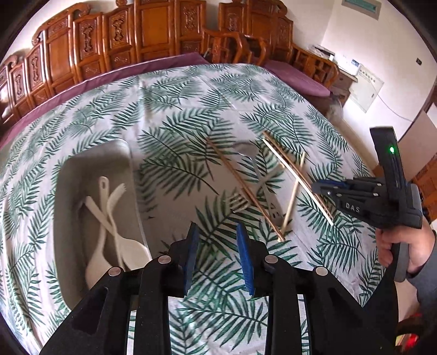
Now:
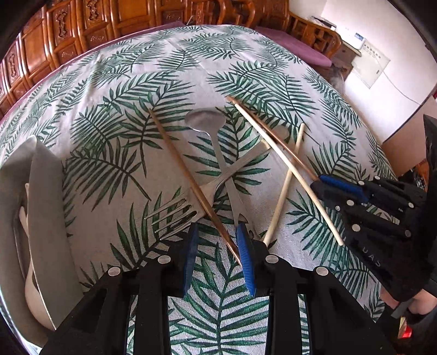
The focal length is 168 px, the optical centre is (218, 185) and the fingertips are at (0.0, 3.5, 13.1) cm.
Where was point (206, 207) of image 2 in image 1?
[253, 199]
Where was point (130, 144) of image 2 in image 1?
[198, 160]
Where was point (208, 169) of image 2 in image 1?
[250, 179]
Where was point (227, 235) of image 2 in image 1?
[265, 215]
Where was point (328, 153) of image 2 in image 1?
[321, 170]
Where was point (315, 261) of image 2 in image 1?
[316, 234]
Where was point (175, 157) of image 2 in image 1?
[230, 170]
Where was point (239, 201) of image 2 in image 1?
[270, 196]
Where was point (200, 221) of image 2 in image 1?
[249, 207]
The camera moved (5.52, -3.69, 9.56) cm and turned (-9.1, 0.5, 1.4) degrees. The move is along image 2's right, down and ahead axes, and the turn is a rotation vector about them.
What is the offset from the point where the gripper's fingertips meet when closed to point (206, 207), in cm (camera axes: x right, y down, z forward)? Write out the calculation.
Same point in image 1: (253, 199)
Lens distortion: small
With the camera's turn undone = (253, 199) rotated by (9.1, -0.5, -1.4) degrees = (251, 171)
Disparity in x = 251 - 206 = 45 px
Pixels from centre = 251 - 218 = 33 px
Depth = (focal length * move right - pixels from centre * move ahead) / disparity = (168 * 5.52 - 33 * 9.56) / 45 = (927.36 - 315.48) / 45 = 611.88 / 45 = 13.6 cm
Right of the camera = (x - centre x) * depth / focal length = (206 - 218) * 13.6 / 168 = -1.0 cm
Down from the camera = (y - centre y) * depth / focal length = (207 - 185) * 13.6 / 168 = 1.8 cm
Offset = (right, down, depth) - fingertips = (-1.0, 1.8, 13.6) - (0.0, 3.5, 13.1) = (-1.0, -1.7, 0.5) cm
Between the fingers? maybe
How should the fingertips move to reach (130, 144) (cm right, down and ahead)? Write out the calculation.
Same point in image 1: (198, 160)
Lens distortion: too large to triangulate
Depth by eye ≈ 15.2 cm
Right of the camera ≈ -8.9 cm
Down from the camera ≈ -4.2 cm
Offset = (right, down, depth) - fingertips = (-8.9, -4.2, 15.2) - (0.0, 3.5, 13.1) = (-8.9, -7.7, 2.1) cm
Between the fingers? no
